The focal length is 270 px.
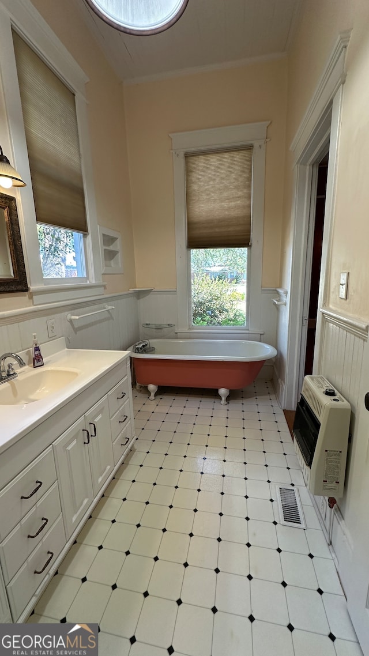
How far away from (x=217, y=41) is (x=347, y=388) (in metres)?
3.24

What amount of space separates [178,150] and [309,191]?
1.64 m

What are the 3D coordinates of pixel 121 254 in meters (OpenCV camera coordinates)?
(-0.71, -0.83, 3.01)

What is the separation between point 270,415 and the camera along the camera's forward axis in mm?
2566

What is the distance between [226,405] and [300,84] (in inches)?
113

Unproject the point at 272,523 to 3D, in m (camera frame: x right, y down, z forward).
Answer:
(0.49, 1.10, 1.50)

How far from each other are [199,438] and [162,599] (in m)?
1.14

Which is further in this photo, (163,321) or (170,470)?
(163,321)

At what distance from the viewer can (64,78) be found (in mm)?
1972

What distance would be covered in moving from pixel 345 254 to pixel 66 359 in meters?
1.72

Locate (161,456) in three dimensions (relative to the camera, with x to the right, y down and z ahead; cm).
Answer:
(-18, 98, 204)

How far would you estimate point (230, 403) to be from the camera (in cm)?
281

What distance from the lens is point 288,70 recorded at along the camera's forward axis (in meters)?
2.64

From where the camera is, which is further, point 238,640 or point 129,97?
point 129,97

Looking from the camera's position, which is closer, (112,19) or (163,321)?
(112,19)

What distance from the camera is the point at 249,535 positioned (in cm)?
143

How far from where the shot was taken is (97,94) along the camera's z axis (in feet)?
8.05

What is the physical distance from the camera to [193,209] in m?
3.16

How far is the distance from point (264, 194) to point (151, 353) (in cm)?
226

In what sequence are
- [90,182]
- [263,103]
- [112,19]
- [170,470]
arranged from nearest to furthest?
[112,19], [170,470], [90,182], [263,103]

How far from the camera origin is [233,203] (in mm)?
3037

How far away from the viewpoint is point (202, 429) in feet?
7.77

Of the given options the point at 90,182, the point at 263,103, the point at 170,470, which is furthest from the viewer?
the point at 263,103
